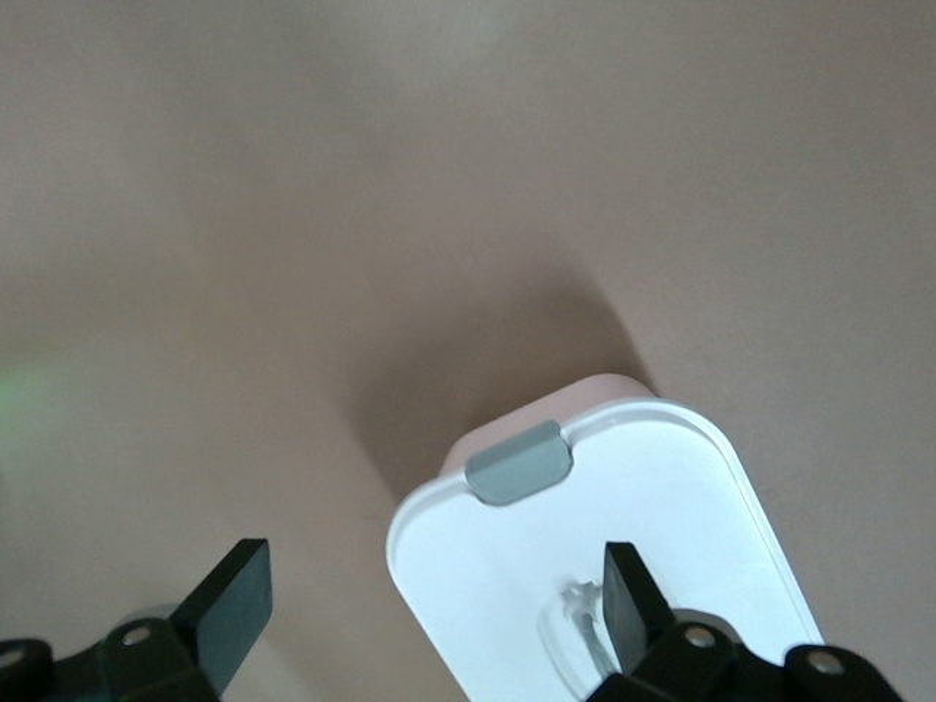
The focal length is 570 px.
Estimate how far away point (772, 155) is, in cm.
42.4
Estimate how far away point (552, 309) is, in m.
0.471
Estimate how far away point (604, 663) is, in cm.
36.5
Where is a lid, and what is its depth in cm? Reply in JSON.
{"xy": [499, 571], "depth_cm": 36.8}
